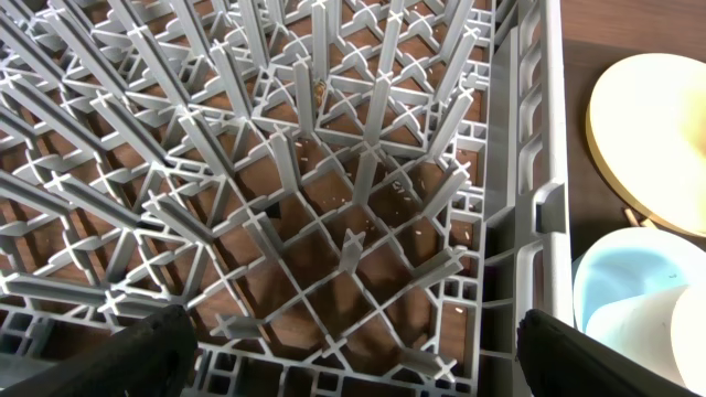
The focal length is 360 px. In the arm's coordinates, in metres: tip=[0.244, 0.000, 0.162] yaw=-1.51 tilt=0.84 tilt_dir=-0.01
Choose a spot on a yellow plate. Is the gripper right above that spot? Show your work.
Yellow plate: at (645, 116)
Going straight down, the gripper lands at: (334, 336)
Error right in the image ≈ 0.285 m
Error up in the image ≈ 0.196 m
Image right, in the arm's axes = (cos(yaw), sin(yaw)) = (cos(-1.51), sin(-1.51)) = (0.061, -0.998)
Image up, in the arm's axes = (-sin(yaw), cos(yaw)) = (0.998, 0.061)
Move = error right × image right + error up × image up = 0.285 × (0.061, -0.998) + 0.196 × (0.998, 0.061) = (0.213, -0.272) m
Target = tip + move = (0.244, 0.000) + (0.213, -0.272) = (0.457, -0.272) m
Length of the move = √(0.213² + (-0.272)²) = 0.345 m
Lined up (within 0.02 m)? 0.345 ≥ 0.02, so no
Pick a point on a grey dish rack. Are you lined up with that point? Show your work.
Grey dish rack: at (89, 60)
Going straight down, the gripper lands at: (334, 336)
Error right in the image ≈ -0.183 m
Error up in the image ≈ 0.182 m
Image right, in the arm's axes = (cos(yaw), sin(yaw)) = (cos(-1.51), sin(-1.51)) = (0.061, -0.998)
Image up, in the arm's axes = (-sin(yaw), cos(yaw)) = (0.998, 0.061)
Move = error right × image right + error up × image up = -0.183 × (0.061, -0.998) + 0.182 × (0.998, 0.061) = (0.170, 0.194) m
Target = tip + move = (0.244, 0.000) + (0.170, 0.194) = (0.414, 0.194) m
Length of the move = √(0.170² + 0.194²) = 0.258 m
Lined up (within 0.02 m)? 0.258 ≥ 0.02, so no
